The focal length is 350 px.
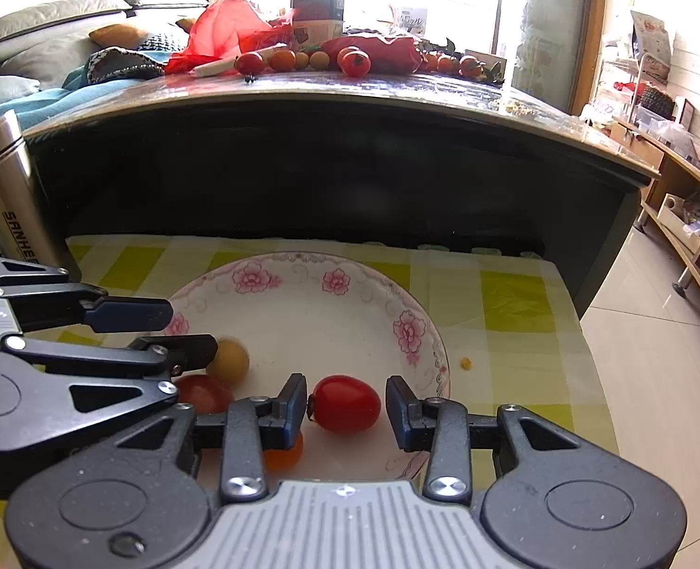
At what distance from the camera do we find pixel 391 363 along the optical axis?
19.7cm

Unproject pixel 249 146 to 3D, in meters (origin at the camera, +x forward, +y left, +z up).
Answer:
(0.242, 0.075, 0.105)

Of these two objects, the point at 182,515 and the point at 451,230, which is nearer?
the point at 182,515

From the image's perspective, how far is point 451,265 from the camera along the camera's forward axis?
0.880 feet

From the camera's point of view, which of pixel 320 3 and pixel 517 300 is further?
pixel 320 3

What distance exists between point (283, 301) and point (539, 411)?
0.181 meters

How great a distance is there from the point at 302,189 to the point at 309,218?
0.091 ft

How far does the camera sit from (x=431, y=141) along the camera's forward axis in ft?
0.739

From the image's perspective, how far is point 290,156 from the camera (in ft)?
0.807

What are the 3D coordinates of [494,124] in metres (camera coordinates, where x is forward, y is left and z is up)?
(0.201, -0.096, 0.108)

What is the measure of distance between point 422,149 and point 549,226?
0.128 meters

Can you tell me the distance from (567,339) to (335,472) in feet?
0.596

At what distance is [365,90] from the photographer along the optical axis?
20.9cm

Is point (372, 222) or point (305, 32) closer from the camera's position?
point (372, 222)

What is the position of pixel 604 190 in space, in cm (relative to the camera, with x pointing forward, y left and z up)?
(22.5, -21.0, 8.1)

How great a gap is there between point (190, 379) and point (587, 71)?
9.362 ft

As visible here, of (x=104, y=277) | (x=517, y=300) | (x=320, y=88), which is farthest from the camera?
(x=104, y=277)

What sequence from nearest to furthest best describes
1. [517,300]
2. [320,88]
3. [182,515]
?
[182,515]
[320,88]
[517,300]

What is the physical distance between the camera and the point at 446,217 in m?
0.269

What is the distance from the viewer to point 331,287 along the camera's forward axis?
23.2 centimetres

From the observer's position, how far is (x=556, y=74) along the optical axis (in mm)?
1926

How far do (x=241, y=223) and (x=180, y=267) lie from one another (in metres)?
0.066

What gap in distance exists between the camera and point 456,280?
25.8cm
